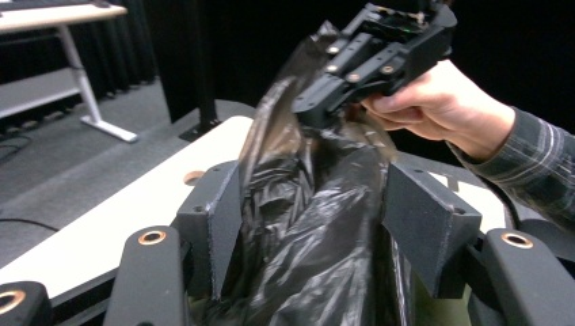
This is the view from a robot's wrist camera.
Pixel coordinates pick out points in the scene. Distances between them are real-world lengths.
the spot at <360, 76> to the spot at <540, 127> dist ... 20.4 centimeters
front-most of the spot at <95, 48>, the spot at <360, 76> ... the spot at <360, 76>
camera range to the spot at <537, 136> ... 26.9 centimeters
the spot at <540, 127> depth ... 27.0 centimeters
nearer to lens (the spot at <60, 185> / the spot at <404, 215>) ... the spot at <404, 215>
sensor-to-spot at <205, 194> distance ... 7.9 centimeters
